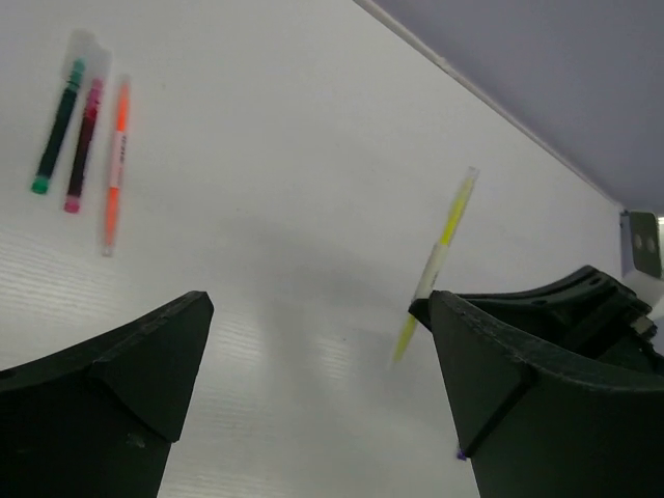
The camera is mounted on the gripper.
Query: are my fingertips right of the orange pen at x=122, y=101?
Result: yes
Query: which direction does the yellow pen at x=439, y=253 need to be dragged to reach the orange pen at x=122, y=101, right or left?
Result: left
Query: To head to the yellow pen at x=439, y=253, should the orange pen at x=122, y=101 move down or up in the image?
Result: down
